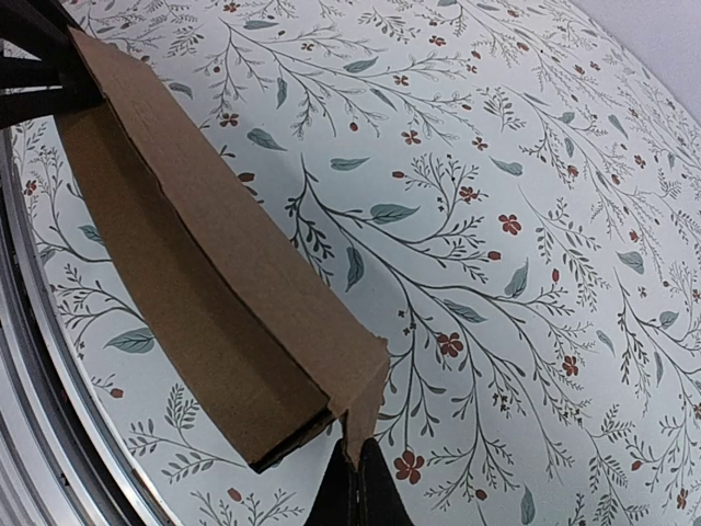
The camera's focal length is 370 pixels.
Is the surface at (492, 64) more in the foreground than the surface at (362, 300)? Reply YES or NO.
NO.
i need the depth for the surface at (29, 243)
20 centimeters.
I'd like the distance from the camera to the surface at (89, 373).
18 centimeters.
camera to the surface at (599, 203) distance pls
26 centimeters.
how far is it the surface at (599, 203) to the surface at (362, 300)
22 centimeters.
When you look at this photo, can you tell me which of the two, the surface at (402, 368) or the surface at (49, 117), is positioned farther away from the camera that took it?
The surface at (49, 117).
